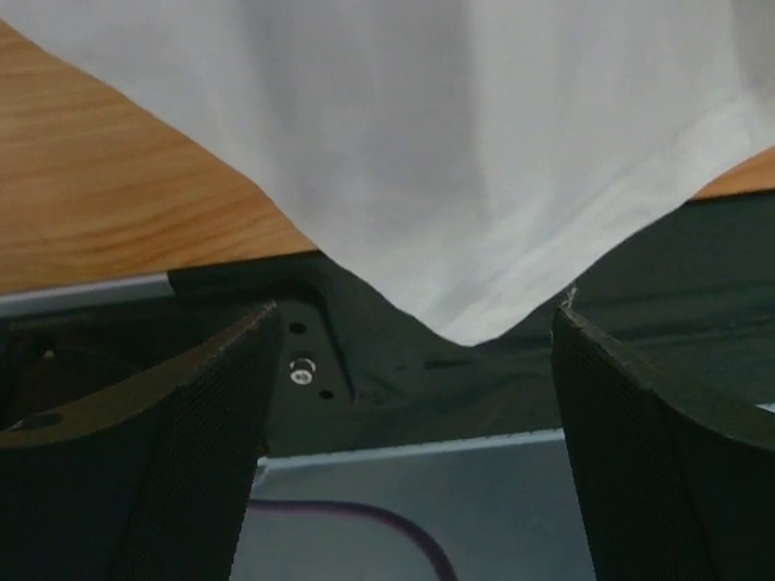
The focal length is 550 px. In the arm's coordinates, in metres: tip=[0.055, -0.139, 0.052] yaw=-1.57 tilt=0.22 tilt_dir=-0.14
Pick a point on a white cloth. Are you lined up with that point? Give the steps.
White cloth: at (470, 92)
Going straight down, the gripper lands at: (411, 224)
Gap right in the image: about 0.017 m
Gap up in the image: about 0.047 m
Image right, in the arm's axes = (cos(yaw), sin(yaw)) = (cos(-1.57), sin(-1.57)) = (0.001, -1.000)
Image up, in the arm's axes = (-sin(yaw), cos(yaw)) = (1.000, 0.001)
Move = gap right * image right + gap up * image up = 0.017 * (0.001, -1.000) + 0.047 * (1.000, 0.001) = (0.047, -0.017) m
Target = tip + move = (0.055, -0.139) + (0.047, -0.017) = (0.102, -0.156) m
Length of the move = sqrt(0.047^2 + (-0.017)^2) = 0.050 m
Lined up (within 0.02 m)? 0.050 >= 0.02, so no
